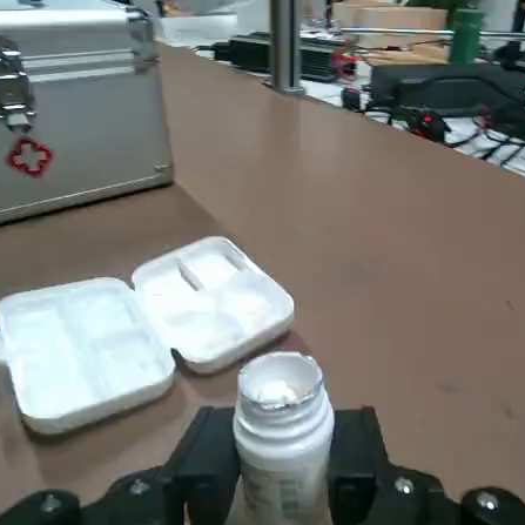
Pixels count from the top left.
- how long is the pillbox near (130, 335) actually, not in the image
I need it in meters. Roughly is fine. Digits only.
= 0.15
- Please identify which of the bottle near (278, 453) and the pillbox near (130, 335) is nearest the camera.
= bottle
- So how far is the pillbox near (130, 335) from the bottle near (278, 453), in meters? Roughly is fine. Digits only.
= 0.18
